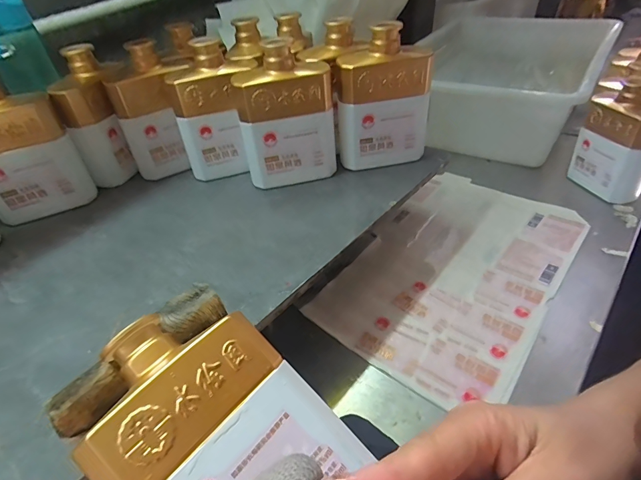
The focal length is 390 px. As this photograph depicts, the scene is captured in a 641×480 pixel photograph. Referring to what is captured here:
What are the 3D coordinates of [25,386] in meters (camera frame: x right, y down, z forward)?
(-0.239, 0.119, 0.315)

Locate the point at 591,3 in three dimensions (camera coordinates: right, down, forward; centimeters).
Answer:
(74.2, -64.7, 107.3)

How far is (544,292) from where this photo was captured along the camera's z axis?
49.3 cm

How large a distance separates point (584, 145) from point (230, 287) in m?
0.597

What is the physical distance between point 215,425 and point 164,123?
1.396 feet

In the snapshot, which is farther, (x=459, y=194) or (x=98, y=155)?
(x=459, y=194)

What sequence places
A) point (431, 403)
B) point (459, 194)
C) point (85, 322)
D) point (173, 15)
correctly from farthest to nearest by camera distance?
point (173, 15), point (459, 194), point (431, 403), point (85, 322)

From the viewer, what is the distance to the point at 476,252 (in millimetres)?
560

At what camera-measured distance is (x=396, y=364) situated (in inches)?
17.19

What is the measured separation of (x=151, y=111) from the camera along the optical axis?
49.9 cm

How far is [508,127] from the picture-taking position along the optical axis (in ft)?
2.210

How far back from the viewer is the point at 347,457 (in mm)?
227

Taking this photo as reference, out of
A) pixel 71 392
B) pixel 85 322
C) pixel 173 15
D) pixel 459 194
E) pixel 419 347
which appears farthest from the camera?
pixel 173 15

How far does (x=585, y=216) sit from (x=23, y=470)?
73.0 cm

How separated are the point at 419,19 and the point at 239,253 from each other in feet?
3.203

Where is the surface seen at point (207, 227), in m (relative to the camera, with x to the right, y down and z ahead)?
(-0.132, -0.015, 0.454)

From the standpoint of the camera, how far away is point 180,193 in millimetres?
518

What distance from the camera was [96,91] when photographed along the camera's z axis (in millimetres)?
477

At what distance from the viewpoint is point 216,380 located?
220 mm

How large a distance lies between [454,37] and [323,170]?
0.887 metres

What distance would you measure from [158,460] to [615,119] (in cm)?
67.6

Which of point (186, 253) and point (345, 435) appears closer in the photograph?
point (345, 435)
